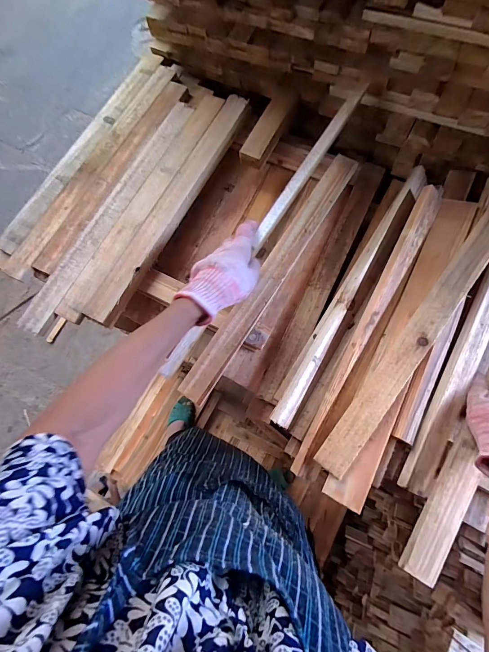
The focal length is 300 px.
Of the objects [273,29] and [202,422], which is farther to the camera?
[202,422]

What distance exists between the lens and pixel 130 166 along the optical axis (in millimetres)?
541

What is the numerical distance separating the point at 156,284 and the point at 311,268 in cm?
27.1

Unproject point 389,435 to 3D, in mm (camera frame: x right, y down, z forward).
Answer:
(201, 152, 419)

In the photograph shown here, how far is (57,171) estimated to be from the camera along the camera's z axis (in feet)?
1.77

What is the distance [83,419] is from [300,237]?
409 millimetres

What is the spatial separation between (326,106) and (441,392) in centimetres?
53.5

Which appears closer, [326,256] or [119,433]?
[326,256]

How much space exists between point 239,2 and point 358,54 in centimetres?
20.8

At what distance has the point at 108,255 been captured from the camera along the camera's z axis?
1.629ft

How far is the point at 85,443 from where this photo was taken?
0.32 m

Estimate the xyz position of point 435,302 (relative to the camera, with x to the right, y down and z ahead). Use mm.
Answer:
(279, -34, 444)

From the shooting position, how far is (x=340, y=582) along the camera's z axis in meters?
1.17

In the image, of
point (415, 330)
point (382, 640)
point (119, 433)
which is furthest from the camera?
point (119, 433)

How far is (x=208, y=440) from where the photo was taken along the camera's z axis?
2.537 feet

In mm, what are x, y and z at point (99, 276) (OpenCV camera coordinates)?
(-233, -79, 487)

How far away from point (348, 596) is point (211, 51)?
64.77 inches

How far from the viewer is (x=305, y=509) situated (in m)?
1.20

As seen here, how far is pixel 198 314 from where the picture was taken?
36.7 centimetres

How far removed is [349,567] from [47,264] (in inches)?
54.71

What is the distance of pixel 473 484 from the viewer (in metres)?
0.42

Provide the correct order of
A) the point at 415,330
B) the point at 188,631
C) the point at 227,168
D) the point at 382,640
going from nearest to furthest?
the point at 188,631 < the point at 415,330 < the point at 227,168 < the point at 382,640

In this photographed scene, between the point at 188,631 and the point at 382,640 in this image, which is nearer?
the point at 188,631
